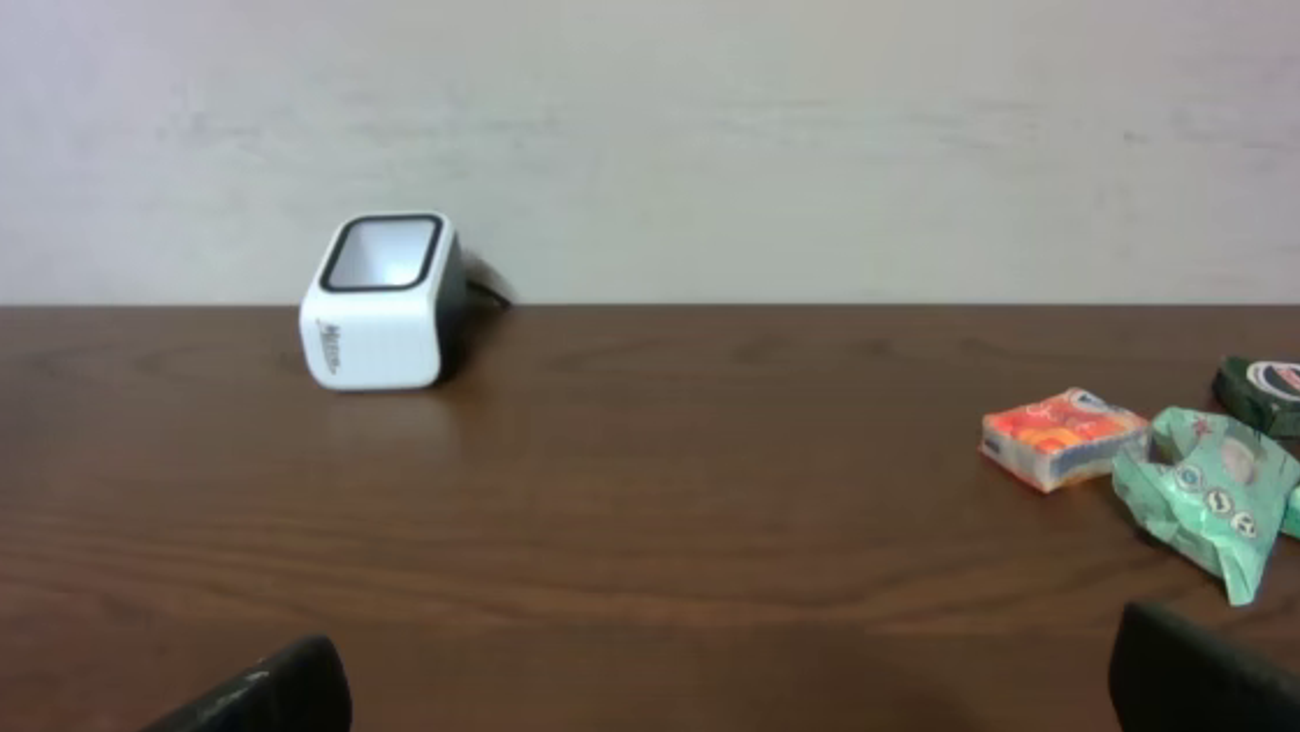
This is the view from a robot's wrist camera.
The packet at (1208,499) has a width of 7.9cm.
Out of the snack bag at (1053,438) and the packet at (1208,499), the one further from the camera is the snack bag.
